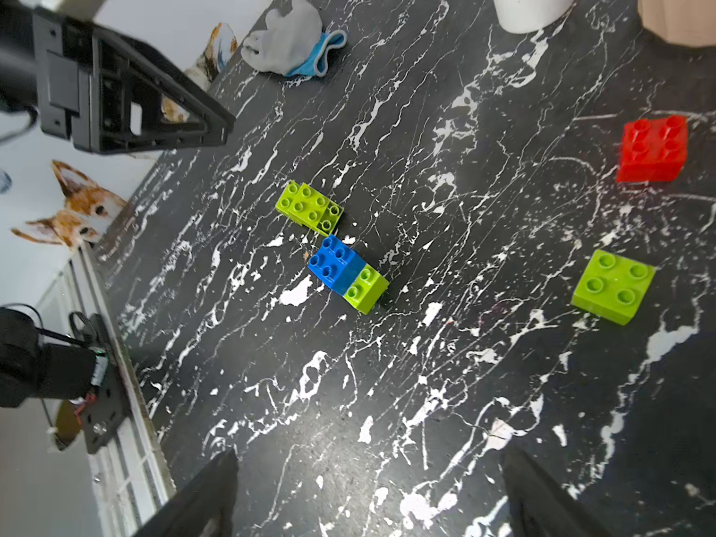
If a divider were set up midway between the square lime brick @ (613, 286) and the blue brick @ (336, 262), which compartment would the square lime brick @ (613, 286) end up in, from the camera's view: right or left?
right
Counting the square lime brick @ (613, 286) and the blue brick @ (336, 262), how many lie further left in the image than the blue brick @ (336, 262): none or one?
none
